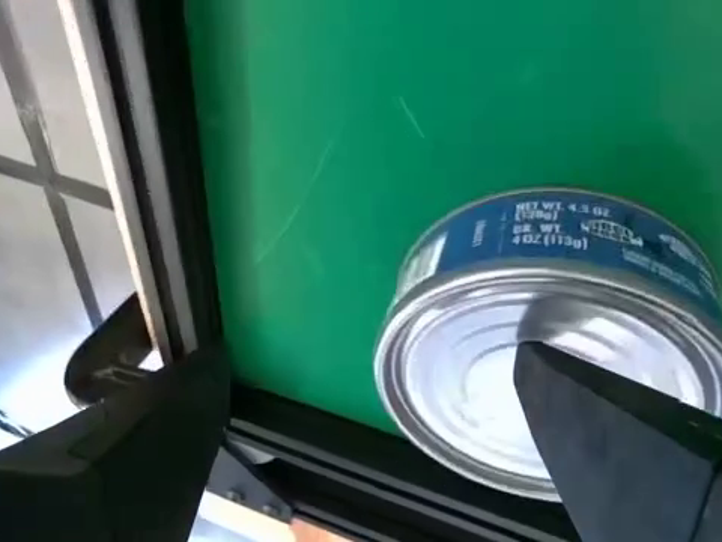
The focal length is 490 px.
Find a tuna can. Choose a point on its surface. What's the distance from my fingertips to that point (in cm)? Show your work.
Where the fingertips would meet: pixel (375, 361), depth ≈ 11.0 cm
Tuna can: pixel (555, 265), depth ≈ 9.5 cm
Ahead = object depth - fingertip depth = 9.5 - 11.0 = -1.5 cm
Right of the fingertips ≈ 3.4 cm
Down from the fingertips ≈ -2.1 cm
Distance = √(ahead² + right² + down²) = √((-1.5)² + 3.4² + (-2.1)²) = 4.3 cm
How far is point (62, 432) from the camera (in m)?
0.064
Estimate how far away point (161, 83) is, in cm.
12.4
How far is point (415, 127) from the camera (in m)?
0.115
